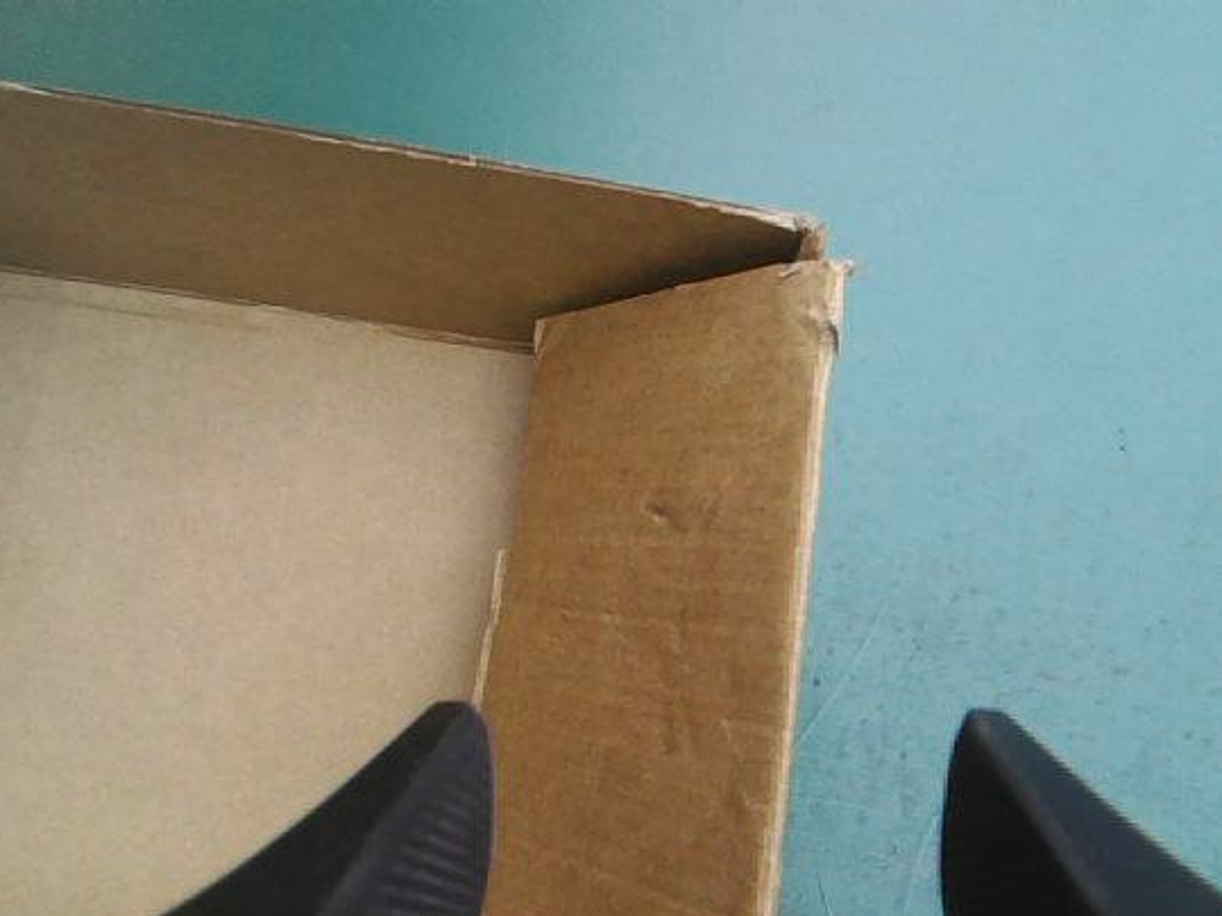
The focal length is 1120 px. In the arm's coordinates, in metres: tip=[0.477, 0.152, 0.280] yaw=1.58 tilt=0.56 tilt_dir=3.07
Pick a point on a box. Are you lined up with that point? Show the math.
Box: pixel (370, 431)
Going straight down, the gripper lands at: (672, 741)
Error right in the picture ≈ -0.086 m
Error up in the picture ≈ 0.083 m
Picture right, in the arm's axes = (cos(yaw), sin(yaw)) = (cos(1.58), sin(1.58)) = (-0.009, 1.000)
Picture up, in the arm's axes = (-sin(yaw), cos(yaw)) = (-1.000, -0.009)
Move = error right × picture right + error up × picture up = -0.086 × (-0.009, 1.000) + 0.083 × (-1.000, -0.009) = (-0.082, -0.087) m
Goal = tip + move = (0.477, 0.152) + (-0.082, -0.087) = (0.395, 0.065) m
Distance to move = √((-0.082)² + (-0.087)²) = 0.120 m
Lined up (within 0.02 m)? 0.120 ≥ 0.02, so no
